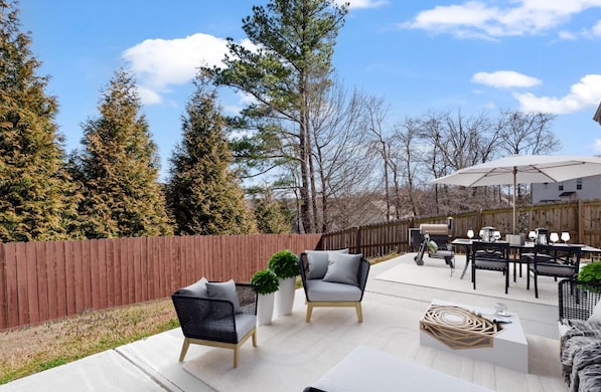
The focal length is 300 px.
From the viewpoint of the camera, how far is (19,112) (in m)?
5.15

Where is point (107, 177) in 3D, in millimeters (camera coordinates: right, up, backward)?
(-4070, 393, -6497)

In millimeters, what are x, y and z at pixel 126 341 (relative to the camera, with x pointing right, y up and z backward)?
(-1809, -1513, -3201)

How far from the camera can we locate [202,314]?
257cm

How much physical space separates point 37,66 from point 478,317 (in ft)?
25.4

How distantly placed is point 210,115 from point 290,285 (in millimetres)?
6588

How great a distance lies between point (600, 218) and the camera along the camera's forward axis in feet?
24.7

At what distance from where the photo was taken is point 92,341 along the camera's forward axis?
135 inches

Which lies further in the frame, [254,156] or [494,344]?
[254,156]

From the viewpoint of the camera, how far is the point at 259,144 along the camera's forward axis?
1038 cm

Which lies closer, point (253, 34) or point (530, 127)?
point (253, 34)

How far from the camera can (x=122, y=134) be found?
689cm

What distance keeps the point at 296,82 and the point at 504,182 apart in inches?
282

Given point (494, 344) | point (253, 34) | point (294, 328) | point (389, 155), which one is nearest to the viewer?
point (494, 344)

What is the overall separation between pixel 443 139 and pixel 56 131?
50.6 feet

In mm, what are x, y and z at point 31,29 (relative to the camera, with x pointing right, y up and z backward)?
(-4794, 2975, -5526)

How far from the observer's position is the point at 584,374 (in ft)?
5.50

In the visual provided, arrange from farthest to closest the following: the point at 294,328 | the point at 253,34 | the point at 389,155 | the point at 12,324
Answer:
1. the point at 389,155
2. the point at 253,34
3. the point at 12,324
4. the point at 294,328

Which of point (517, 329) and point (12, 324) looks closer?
point (517, 329)

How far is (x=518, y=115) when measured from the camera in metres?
15.1

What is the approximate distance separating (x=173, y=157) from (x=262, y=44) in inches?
196

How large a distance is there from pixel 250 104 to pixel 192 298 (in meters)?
8.96

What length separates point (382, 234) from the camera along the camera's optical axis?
977 centimetres
